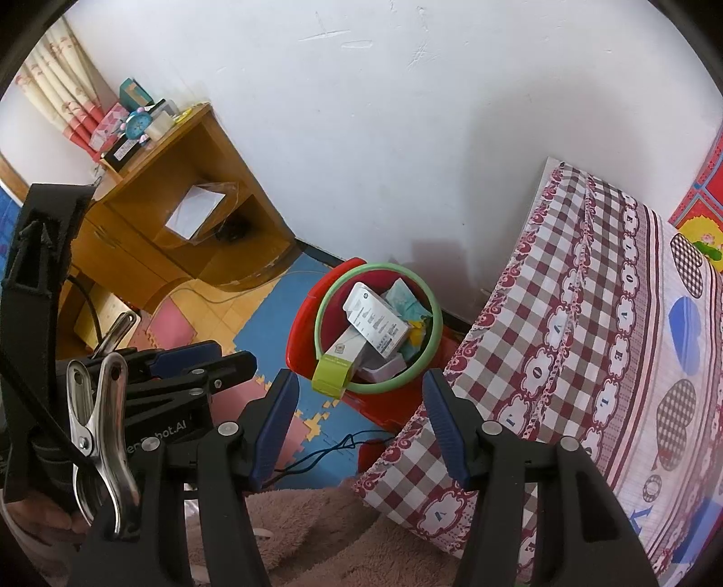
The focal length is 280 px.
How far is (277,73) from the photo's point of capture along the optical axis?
35.7 cm

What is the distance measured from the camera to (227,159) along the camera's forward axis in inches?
28.37

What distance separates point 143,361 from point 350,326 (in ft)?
1.51

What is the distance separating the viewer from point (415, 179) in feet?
1.47

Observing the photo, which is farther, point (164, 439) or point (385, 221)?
point (385, 221)

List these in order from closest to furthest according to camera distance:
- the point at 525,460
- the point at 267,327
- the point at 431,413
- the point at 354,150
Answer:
the point at 525,460, the point at 431,413, the point at 354,150, the point at 267,327

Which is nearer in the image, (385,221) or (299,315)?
(299,315)

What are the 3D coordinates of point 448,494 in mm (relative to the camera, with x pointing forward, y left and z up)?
(143, -55, -124)

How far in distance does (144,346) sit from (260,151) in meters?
1.39

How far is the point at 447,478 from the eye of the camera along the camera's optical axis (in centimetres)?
14.9

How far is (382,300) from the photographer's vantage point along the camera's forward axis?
52.9 centimetres

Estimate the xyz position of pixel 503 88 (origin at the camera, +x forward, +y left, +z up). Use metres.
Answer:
(0.210, -0.155, 0.239)

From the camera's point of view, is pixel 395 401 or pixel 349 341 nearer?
pixel 349 341

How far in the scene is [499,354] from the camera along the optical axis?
175 mm

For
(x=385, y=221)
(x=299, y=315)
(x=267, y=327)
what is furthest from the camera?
(x=267, y=327)

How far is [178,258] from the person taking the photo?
1078 mm

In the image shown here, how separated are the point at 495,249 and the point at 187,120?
84.5cm

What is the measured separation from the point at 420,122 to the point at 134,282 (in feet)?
5.16

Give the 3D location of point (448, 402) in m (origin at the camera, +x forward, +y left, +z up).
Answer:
(0.089, -0.030, -0.034)

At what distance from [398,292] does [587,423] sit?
0.42 meters

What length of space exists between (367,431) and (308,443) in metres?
0.22

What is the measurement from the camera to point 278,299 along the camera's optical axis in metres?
1.17

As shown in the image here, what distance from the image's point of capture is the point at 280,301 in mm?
1166
